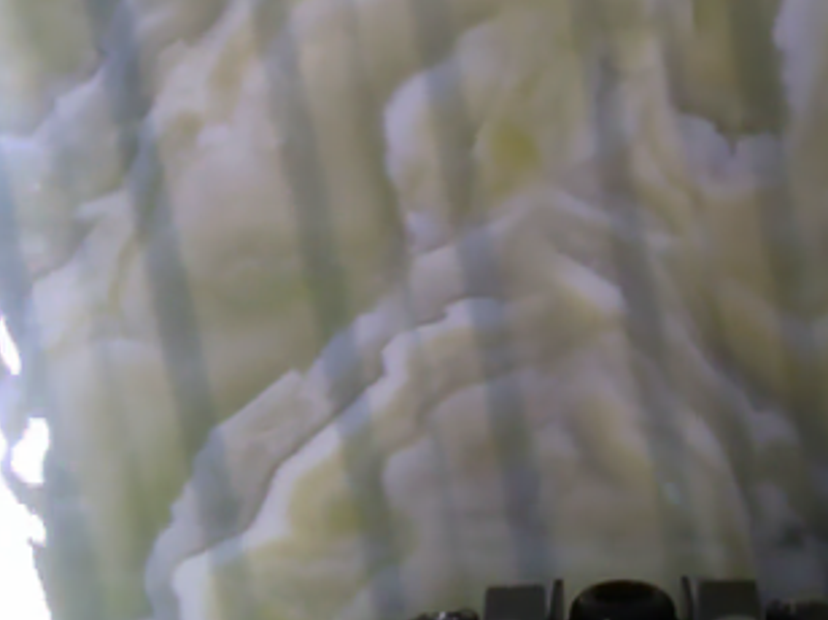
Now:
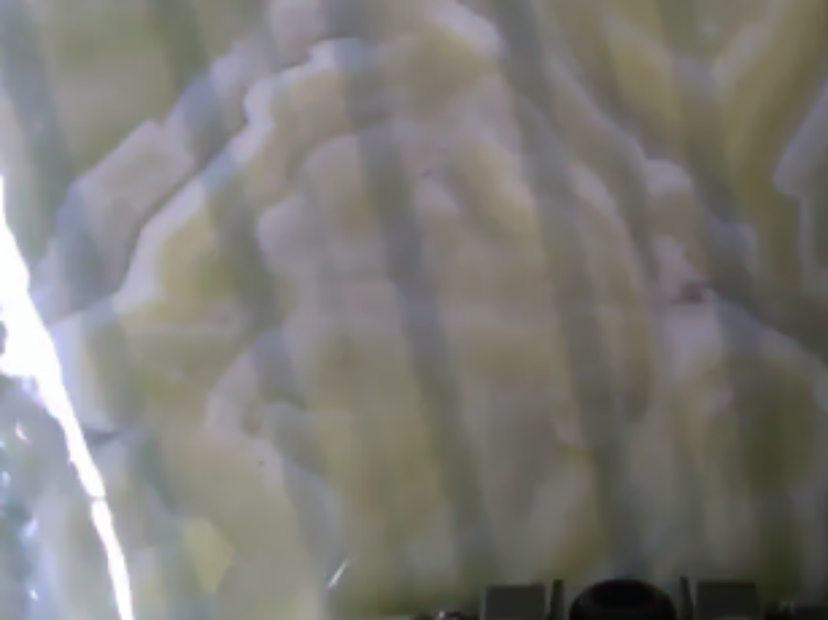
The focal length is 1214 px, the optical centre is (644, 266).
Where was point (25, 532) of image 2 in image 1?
out of view
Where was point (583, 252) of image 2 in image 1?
[692, 496]
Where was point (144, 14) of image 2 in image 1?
[295, 274]
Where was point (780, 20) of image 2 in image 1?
out of view
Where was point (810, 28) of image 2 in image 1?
out of view
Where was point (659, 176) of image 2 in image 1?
[764, 427]
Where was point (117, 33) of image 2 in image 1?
[269, 290]
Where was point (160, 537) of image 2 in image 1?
out of view
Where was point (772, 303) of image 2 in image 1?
out of view
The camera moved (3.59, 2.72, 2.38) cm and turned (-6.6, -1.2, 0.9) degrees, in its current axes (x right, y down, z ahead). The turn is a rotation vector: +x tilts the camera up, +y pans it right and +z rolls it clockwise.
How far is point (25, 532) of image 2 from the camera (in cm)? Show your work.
Same point in image 1: out of view, so can't triangulate
Depth by eye ≈ 32.7 cm
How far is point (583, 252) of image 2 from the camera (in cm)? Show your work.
Same point in image 1: (692, 496)
Lens distortion: small
Without the rotation = (692, 496) rotated by (6.6, 1.2, -0.9) degrees = (719, 353)
Shift in x = 719 - 583 = 136 px
Pixels from centre = 719 - 644 = 75 px
Depth = (focal length · move right - pixels from centre · move ahead) / shift = (1214 · 3.59 - 75 · 2.38) / 136 = (4358.26 - 178.5) / 136 = 4179.76 / 136 = 30.7 cm
